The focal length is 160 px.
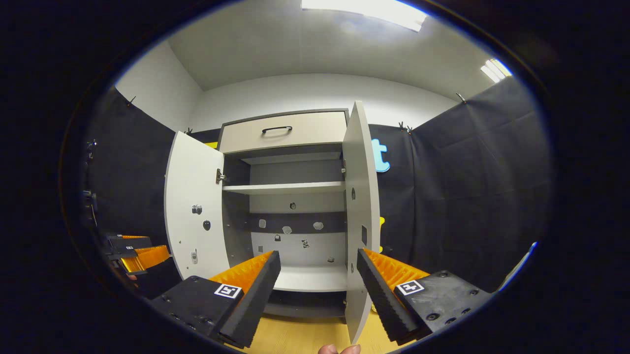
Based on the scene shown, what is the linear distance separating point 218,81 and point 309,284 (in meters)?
2.49

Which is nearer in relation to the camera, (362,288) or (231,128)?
(362,288)

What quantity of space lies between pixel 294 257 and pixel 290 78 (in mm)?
2039

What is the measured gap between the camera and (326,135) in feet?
1.65

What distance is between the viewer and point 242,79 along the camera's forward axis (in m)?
1.49

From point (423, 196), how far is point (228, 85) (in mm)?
2438

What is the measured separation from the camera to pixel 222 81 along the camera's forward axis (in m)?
1.41

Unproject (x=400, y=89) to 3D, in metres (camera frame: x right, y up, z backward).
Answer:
(1.119, 1.376, -1.560)

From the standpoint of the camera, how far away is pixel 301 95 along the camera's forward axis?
4.800 feet

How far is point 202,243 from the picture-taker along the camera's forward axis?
0.34 meters

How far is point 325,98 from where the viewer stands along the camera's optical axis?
1461mm

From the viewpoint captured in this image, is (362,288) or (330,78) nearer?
(362,288)

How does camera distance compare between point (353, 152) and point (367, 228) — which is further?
point (353, 152)

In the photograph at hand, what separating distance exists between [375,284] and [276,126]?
55.2 cm

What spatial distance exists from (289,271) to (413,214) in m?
0.80

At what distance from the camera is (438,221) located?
0.68 metres

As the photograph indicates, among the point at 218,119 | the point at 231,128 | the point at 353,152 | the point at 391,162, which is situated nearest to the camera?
the point at 353,152

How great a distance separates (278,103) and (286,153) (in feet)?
3.93

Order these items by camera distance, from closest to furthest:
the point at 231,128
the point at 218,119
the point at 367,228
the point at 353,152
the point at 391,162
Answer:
the point at 367,228 < the point at 353,152 < the point at 231,128 < the point at 391,162 < the point at 218,119

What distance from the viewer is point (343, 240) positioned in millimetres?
732

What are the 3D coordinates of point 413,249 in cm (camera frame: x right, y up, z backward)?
(61.9, -49.8, -78.6)

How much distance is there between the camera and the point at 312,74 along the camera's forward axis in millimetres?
1569

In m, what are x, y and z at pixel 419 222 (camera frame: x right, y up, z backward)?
(0.635, -0.292, -0.800)
